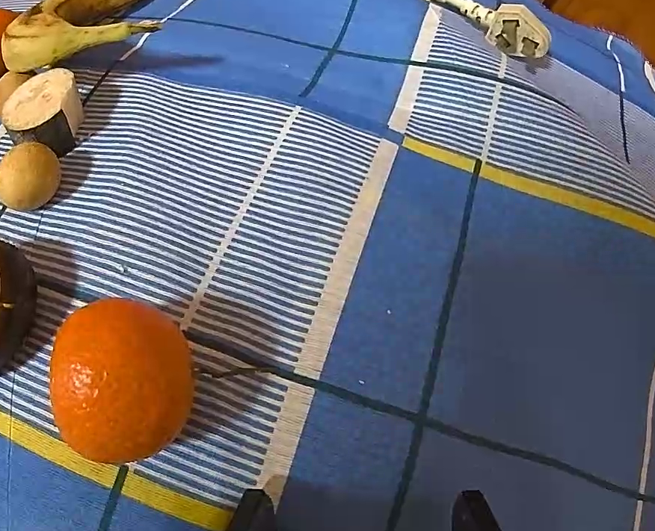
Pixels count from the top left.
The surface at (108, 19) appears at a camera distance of 21.5 centimeters.
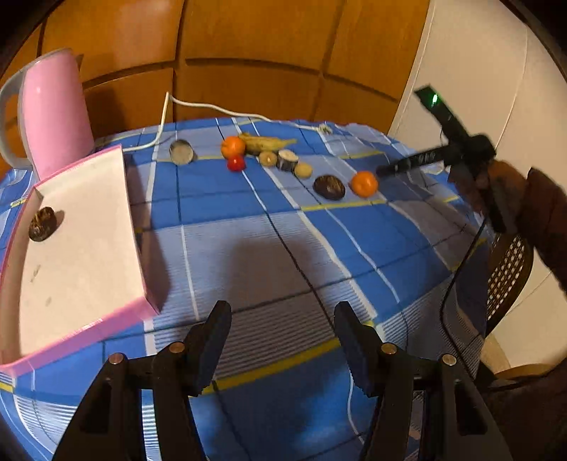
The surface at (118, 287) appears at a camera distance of 14.1 centimeters.
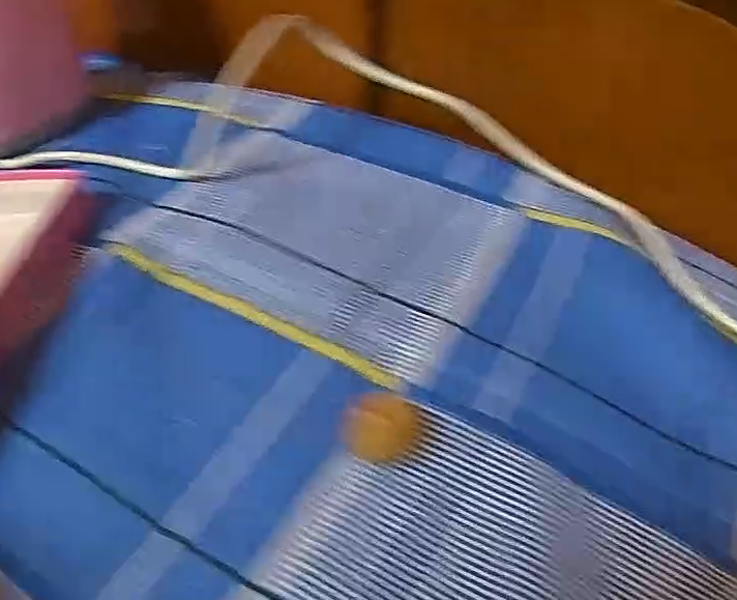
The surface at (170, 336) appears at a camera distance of 28.1 centimeters.
